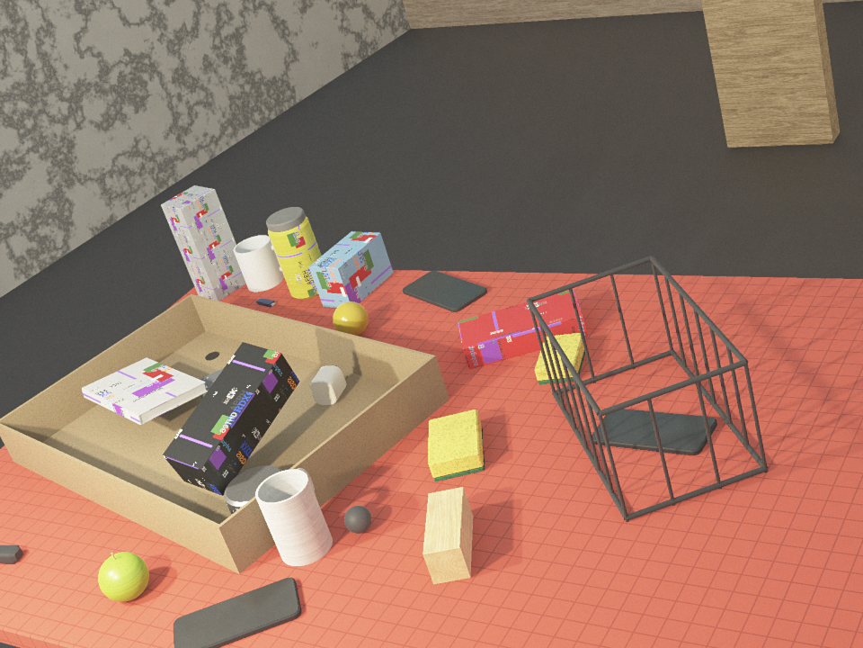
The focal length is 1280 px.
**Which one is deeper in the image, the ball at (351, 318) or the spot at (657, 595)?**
The ball at (351, 318).

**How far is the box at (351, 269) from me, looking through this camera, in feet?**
7.0 ft.

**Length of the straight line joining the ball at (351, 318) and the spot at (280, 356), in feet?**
0.9 ft.

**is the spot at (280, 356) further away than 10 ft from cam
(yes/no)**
No.

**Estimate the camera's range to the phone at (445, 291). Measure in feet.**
6.9 ft.

